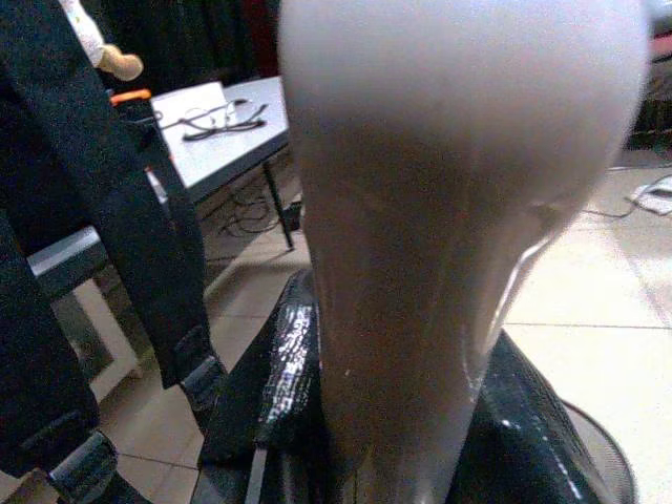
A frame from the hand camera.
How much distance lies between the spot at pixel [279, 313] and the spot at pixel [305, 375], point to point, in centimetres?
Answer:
Just about 1.4 centimetres.
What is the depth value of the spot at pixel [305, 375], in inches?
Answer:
About 2.3 inches from the camera.
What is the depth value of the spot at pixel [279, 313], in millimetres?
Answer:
Around 69 millimetres.
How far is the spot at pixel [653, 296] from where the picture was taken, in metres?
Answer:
The spot at pixel [653, 296] sits about 1.041 metres away.
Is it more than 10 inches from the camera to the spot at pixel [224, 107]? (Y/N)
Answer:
Y
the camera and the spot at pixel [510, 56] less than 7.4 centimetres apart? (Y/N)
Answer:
Y
